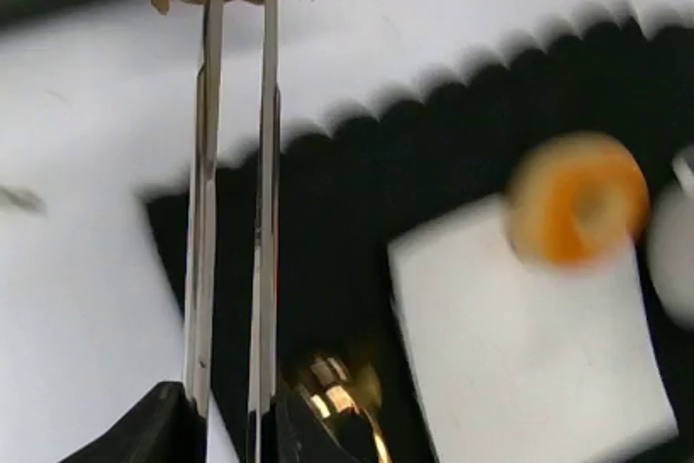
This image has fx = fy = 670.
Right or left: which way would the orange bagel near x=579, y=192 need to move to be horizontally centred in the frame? left
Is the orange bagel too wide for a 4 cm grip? yes
